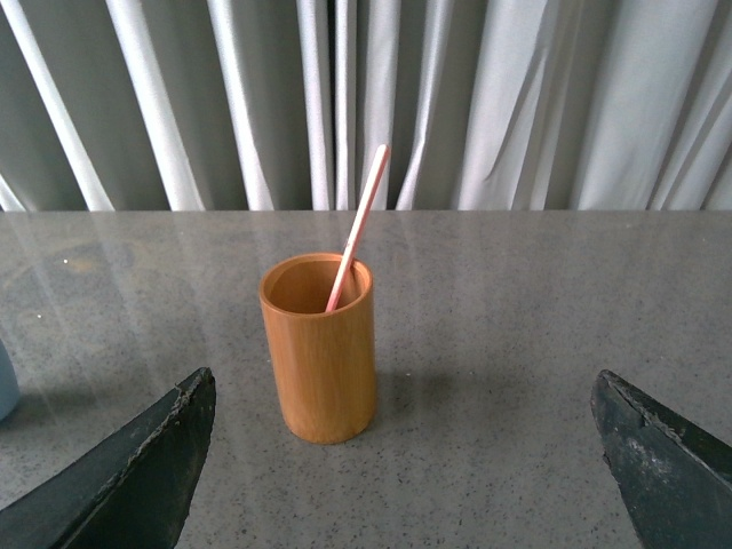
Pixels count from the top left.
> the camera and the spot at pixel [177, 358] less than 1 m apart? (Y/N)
Y.
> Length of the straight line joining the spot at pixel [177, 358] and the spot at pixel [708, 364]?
50.9 cm.
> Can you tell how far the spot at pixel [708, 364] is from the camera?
42.7 cm.
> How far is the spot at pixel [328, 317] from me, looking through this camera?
29.1 cm.
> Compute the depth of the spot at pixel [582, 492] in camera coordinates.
32.3 cm.
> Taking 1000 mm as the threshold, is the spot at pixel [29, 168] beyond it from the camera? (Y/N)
N.
